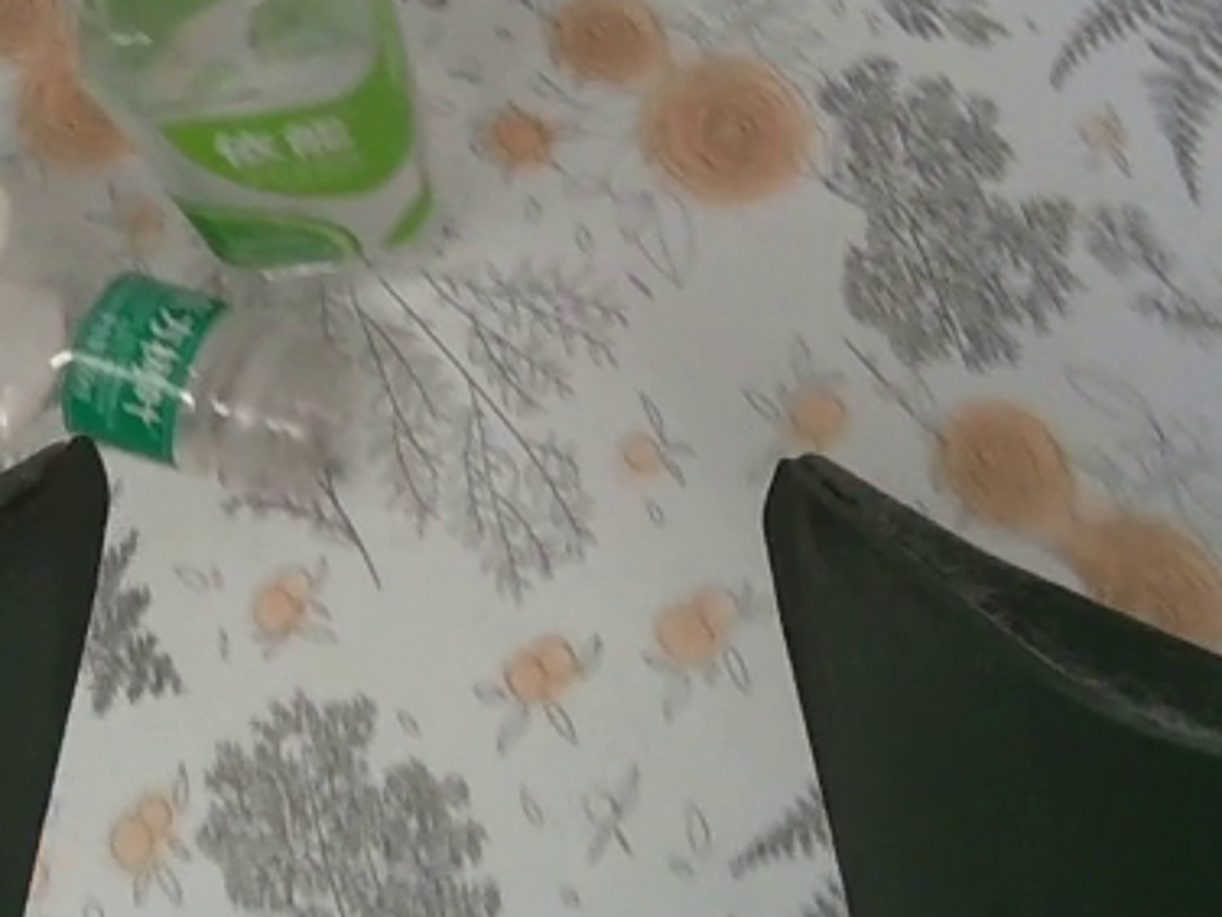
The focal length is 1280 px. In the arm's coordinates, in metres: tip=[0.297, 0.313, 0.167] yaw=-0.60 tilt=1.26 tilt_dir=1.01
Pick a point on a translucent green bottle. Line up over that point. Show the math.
Translucent green bottle: pixel (242, 43)
Going straight down, the gripper lands at: (528, 656)
Gap right in the picture ~ -0.039 m
Gap up in the picture ~ 0.089 m
Picture right, in the arm's axes = (cos(yaw), sin(yaw)) = (cos(-0.60), sin(-0.60)) = (0.825, -0.565)
Picture up, in the arm's axes = (-sin(yaw), cos(yaw)) = (0.565, 0.825)
Move = gap right * picture right + gap up * picture up = -0.039 * (0.825, -0.565) + 0.089 * (0.565, 0.825) = (0.018, 0.095) m
Target = tip + move = (0.297, 0.313) + (0.018, 0.095) = (0.315, 0.408) m
Length of the move = sqrt(0.018**2 + 0.095**2) = 0.097 m
Lined up already (within 0.02 m)? 0.097 >= 0.02, so no
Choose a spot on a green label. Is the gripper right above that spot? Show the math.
Green label: pixel (141, 336)
Going straight down, the gripper lands at: (528, 656)
Gap right in the picture ~ -0.080 m
Gap up in the picture ~ 0.064 m
Picture right, in the arm's axes = (cos(yaw), sin(yaw)) = (cos(-0.60), sin(-0.60)) = (0.825, -0.565)
Picture up, in the arm's axes = (-sin(yaw), cos(yaw)) = (0.565, 0.825)
Move = gap right * picture right + gap up * picture up = -0.080 * (0.825, -0.565) + 0.064 * (0.565, 0.825) = (-0.030, 0.098) m
Target = tip + move = (0.297, 0.313) + (-0.030, 0.098) = (0.267, 0.411) m
Length of the move = sqrt((-0.030)**2 + 0.098**2) = 0.102 m
Lined up (within 0.02 m)? 0.102 >= 0.02, so no
